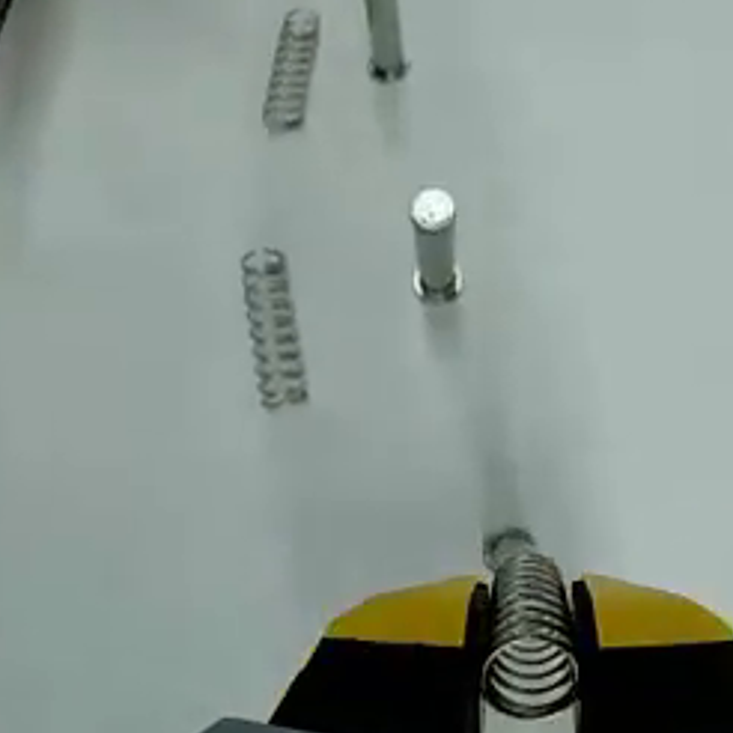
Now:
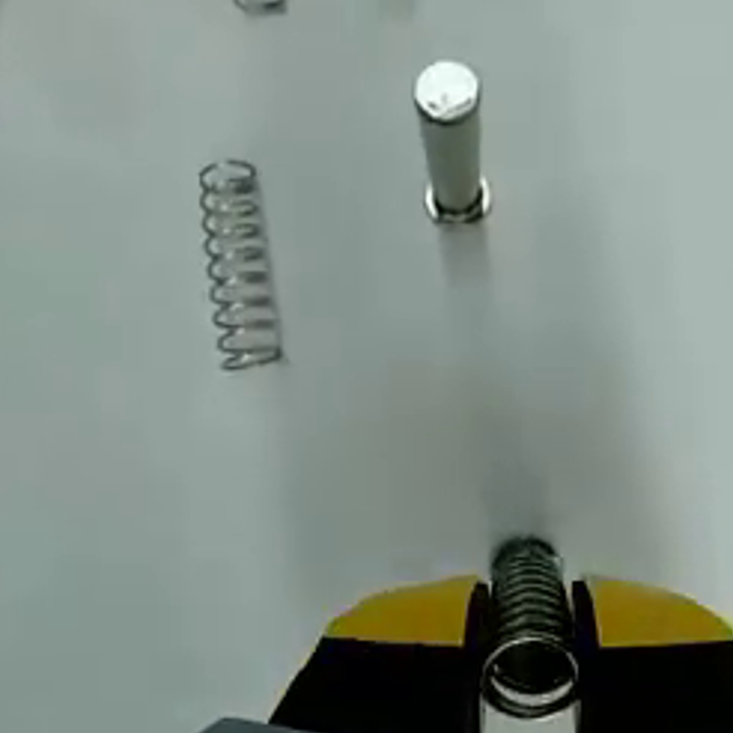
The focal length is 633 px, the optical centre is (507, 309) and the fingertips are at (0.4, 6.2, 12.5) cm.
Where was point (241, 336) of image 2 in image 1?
[276, 381]
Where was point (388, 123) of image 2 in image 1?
[385, 224]
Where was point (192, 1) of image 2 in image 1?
[221, 113]
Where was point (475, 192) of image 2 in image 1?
[450, 276]
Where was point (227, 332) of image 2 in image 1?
[265, 378]
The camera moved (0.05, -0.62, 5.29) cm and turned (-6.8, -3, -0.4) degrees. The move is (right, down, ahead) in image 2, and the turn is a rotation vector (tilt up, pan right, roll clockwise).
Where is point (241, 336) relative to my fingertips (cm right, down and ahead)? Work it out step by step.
In image 1: (276, 381)
Lens distortion: large, but it mostly cancels out here
With the camera's turn undone = (276, 381) rotated by (6.8, 3, 0.4) degrees = (314, 303)
Shift in x = 314 - 241 = 73 px
Pixels from centre = 314 - 507 = -193 px
Depth = (focal length * move right - pixels from centre * move ahead) / shift = (633 * 0.05 - (-193) * 5.29) / 73 = (31.65 - (-1020.97)) / 73 = 1052.62 / 73 = 14.4 cm
Right of the camera ≈ -6.4 cm
Down from the camera ≈ 0.6 cm
From the fingertips = (right, down, depth) - fingertips = (-6.4, 0.6, 14.4) - (0.4, 6.2, 12.5) = (-6.8, -5.6, 1.9) cm
Between the fingers? no
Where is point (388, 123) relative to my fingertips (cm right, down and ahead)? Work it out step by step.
In image 1: (385, 224)
Lens distortion: small
With the camera's turn undone = (385, 224) rotated by (6.8, 3, 0.4) degrees = (418, 146)
Shift in x = 418 - 388 = 30 px
Pixels from centre = 418 - 507 = -89 px
Depth = (focal length * move right - pixels from centre * move ahead) / shift = (633 * 0.05 - (-89) * 5.29) / 30 = (31.65 - (-470.81)) / 30 = 502.46 / 30 = 16.7 cm
Right of the camera ≈ -3.3 cm
Down from the camera ≈ -5.2 cm
From the fingertips = (right, down, depth) - fingertips = (-3.3, -5.2, 16.7) - (0.4, 6.2, 12.5) = (-3.7, -11.4, 4.2) cm
Between the fingers? no
